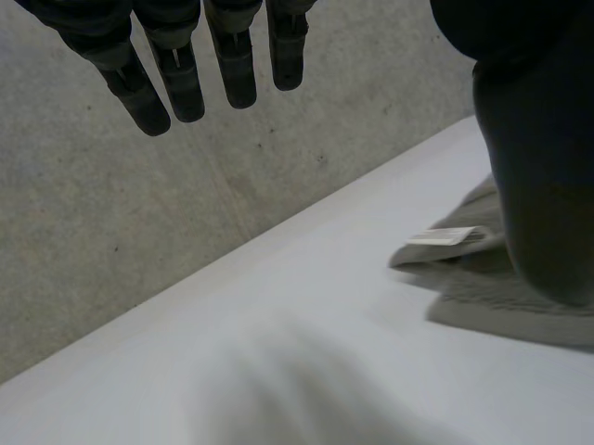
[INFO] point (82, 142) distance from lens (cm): 57
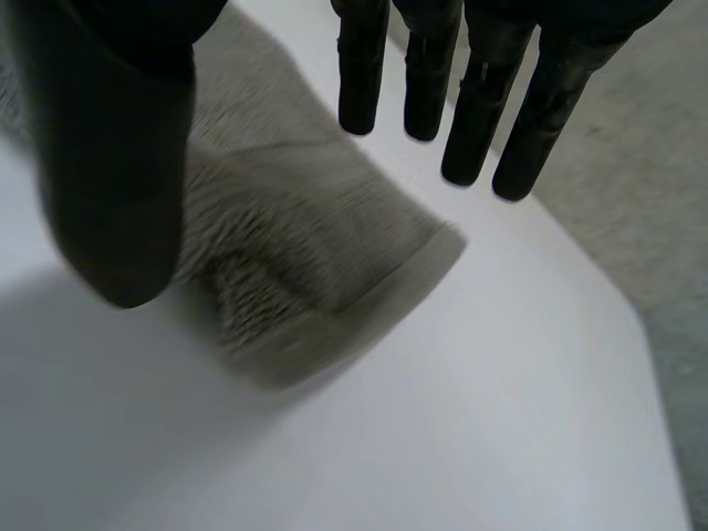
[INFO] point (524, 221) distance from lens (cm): 52
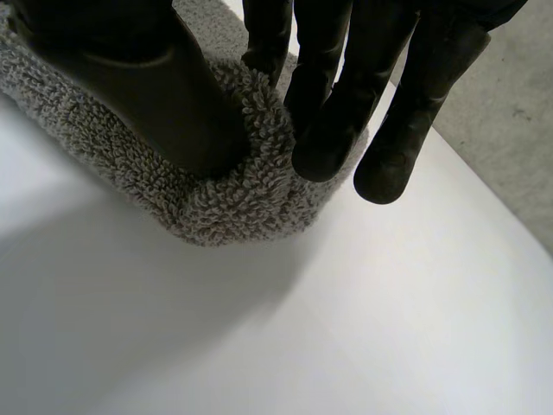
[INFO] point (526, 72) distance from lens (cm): 51
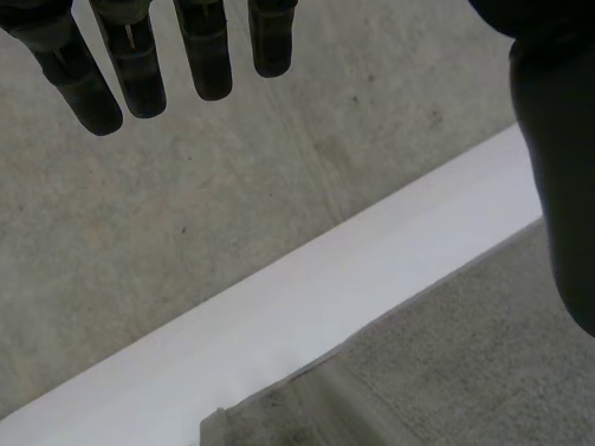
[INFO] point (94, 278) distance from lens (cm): 59
